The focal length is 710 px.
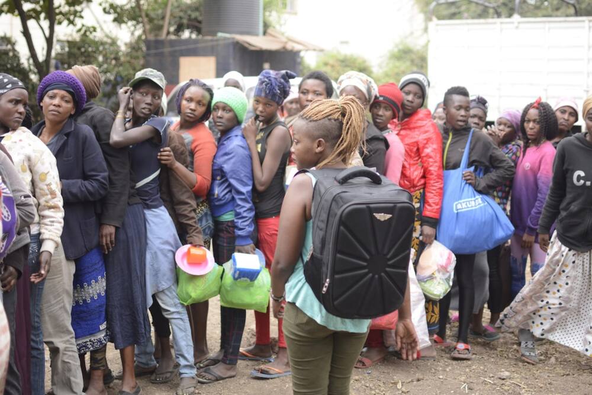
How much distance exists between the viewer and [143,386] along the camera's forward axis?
4637 mm

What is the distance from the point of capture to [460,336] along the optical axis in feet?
18.0

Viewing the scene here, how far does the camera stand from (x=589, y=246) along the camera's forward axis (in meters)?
4.91

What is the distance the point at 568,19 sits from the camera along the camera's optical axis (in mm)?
12445

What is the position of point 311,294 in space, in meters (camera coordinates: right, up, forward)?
(0.07, -0.42, 3.05)

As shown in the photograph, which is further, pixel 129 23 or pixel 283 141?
pixel 129 23

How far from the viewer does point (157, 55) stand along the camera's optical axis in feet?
57.6

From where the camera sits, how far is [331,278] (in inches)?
108

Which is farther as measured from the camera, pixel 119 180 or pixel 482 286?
pixel 482 286

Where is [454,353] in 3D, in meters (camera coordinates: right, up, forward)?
(1.22, -1.19, 5.42)

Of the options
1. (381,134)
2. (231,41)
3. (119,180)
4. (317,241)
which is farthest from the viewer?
(231,41)

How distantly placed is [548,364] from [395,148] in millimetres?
2059

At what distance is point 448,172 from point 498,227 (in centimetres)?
56

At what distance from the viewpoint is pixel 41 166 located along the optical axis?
3.69 m

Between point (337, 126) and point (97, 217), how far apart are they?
1793 millimetres

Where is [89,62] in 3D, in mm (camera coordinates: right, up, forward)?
(-4016, 2627, 13773)

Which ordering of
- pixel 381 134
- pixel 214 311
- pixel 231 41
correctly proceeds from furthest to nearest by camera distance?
pixel 231 41
pixel 214 311
pixel 381 134

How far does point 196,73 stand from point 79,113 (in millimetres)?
14087

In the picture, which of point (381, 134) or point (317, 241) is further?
point (381, 134)

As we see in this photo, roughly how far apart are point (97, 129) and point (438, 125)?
2902 mm

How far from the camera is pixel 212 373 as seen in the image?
4.79 metres

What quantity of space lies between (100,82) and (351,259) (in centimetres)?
246

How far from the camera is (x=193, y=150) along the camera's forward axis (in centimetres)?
482
